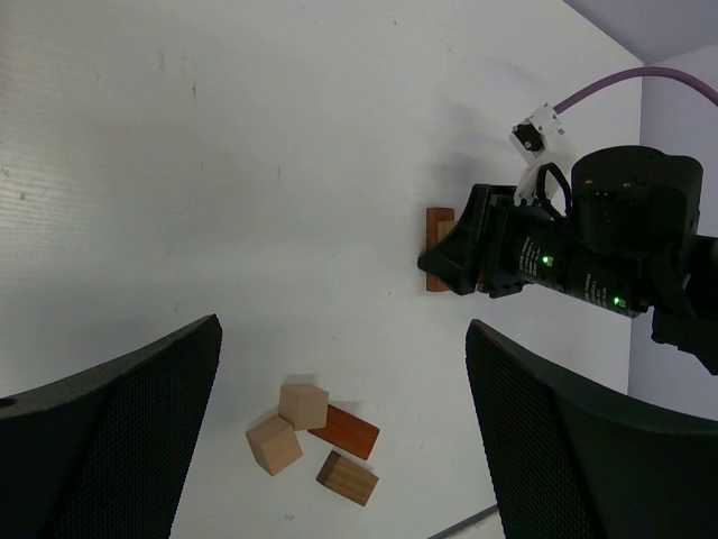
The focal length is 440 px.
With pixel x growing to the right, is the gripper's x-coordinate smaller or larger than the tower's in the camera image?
smaller

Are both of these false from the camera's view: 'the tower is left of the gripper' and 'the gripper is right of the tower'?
yes

